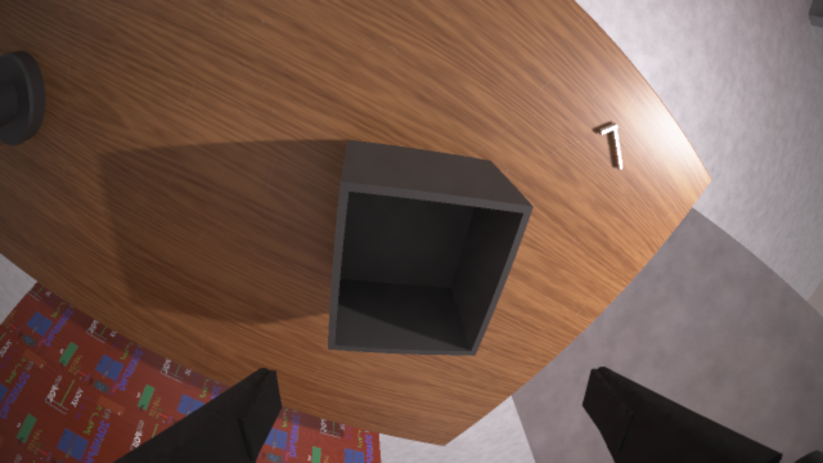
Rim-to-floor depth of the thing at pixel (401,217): 3.1 inches
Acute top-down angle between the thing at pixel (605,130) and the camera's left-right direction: 66°
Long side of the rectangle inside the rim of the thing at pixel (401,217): 4.6 inches
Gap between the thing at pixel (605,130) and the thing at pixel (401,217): 4.0 inches
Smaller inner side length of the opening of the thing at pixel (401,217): 4.0 inches
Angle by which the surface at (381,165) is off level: 90°
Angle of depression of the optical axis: 60°
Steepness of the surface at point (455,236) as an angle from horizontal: 0°
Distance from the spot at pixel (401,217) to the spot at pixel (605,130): 7.4 inches
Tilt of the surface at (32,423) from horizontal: 90°
